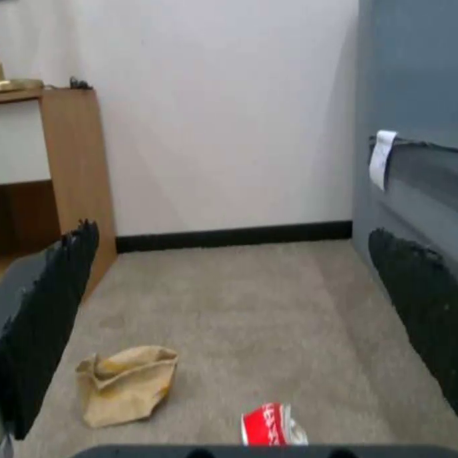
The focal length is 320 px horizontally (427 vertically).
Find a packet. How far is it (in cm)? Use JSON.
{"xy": [271, 423], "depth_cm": 49.6}
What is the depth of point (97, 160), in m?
1.056
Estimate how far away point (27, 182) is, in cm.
82.9
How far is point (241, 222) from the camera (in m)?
1.138
